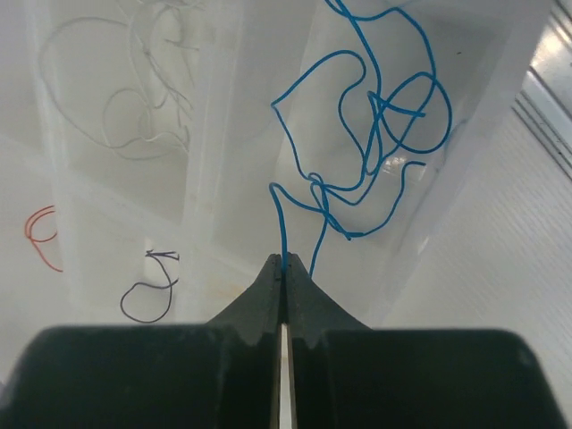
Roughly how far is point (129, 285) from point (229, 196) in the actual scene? 9.0 in
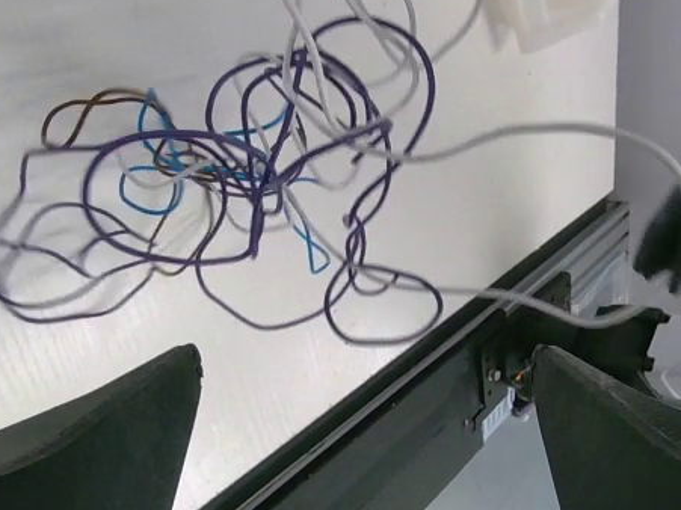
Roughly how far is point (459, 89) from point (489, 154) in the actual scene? 2.9 in
